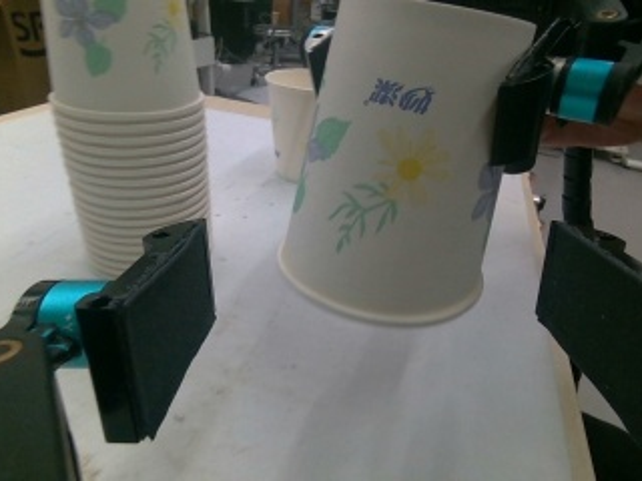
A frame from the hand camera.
> what depth is the cardboard box at 21,61 at
(in centimeters)
~212.7 cm.
> Which one is closer to the lens, the surface at 424,333 or the cup at 394,171, in this image?
The cup at 394,171.
> Estimate depth: the surface at 319,99. (in centimeters)
~12.5 cm.
> Check: the surface at 510,315 nearer than 10 cm to camera? Yes or no?
No.
> distance from camera to the surface at 376,445? (in centimeters)
~17.2 cm.
